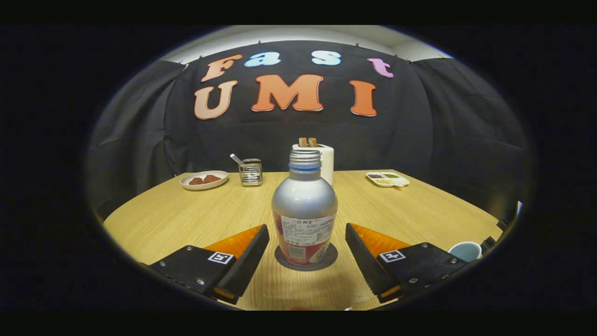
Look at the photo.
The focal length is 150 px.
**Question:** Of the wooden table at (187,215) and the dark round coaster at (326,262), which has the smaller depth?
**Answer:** the dark round coaster

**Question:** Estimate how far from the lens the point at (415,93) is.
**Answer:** approx. 0.626 m

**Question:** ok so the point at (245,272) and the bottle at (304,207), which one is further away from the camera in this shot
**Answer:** the bottle at (304,207)

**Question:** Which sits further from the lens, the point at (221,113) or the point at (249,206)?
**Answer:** the point at (221,113)

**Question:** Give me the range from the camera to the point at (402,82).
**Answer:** approx. 0.634 m

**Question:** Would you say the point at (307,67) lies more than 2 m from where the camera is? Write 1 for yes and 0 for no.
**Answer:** 0

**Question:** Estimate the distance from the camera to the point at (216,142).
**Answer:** approx. 0.790 m

